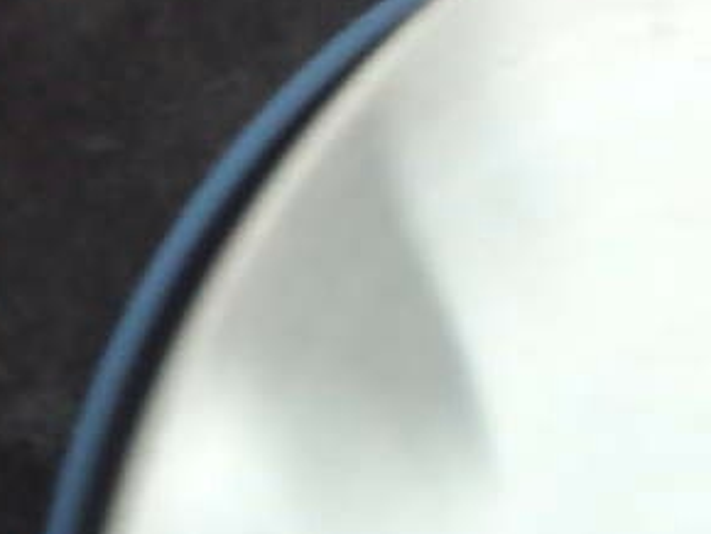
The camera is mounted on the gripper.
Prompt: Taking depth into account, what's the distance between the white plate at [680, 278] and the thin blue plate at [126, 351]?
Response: My estimate is 9.1 centimeters.

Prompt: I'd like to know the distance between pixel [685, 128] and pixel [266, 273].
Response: I get 7.7 centimeters.

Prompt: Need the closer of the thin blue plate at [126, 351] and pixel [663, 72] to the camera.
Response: The thin blue plate at [126, 351] is closer to the camera.

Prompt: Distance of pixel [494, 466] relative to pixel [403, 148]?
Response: The distance is about 5.2 centimeters.

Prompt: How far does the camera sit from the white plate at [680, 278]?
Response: Somewhere near 18.1 centimeters.

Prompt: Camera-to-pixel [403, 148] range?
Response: 14.9 centimeters.

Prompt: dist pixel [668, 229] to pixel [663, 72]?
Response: They're about 2.5 centimeters apart.

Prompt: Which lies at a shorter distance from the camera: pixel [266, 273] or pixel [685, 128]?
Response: The nearer one is pixel [266, 273].

